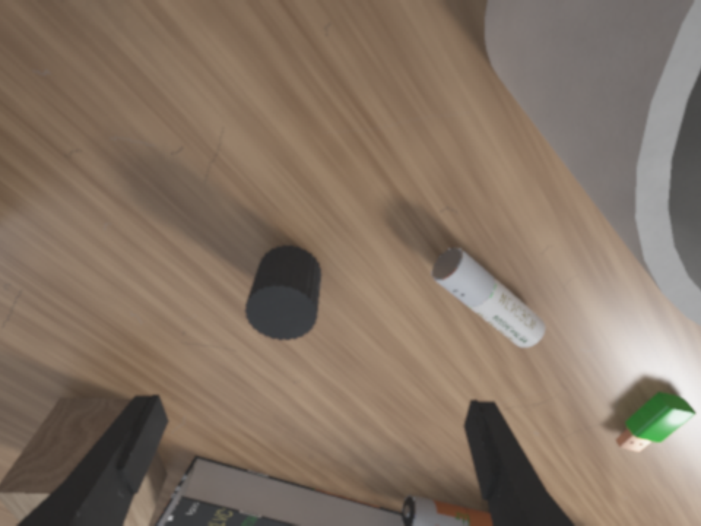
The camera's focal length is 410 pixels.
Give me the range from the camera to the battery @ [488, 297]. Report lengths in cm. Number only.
14.6
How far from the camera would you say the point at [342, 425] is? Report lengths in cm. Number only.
21.2
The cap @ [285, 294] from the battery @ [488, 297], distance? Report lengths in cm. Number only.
7.2
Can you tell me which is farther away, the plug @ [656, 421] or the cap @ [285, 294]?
plug
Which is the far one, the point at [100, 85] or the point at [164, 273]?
point at [164, 273]
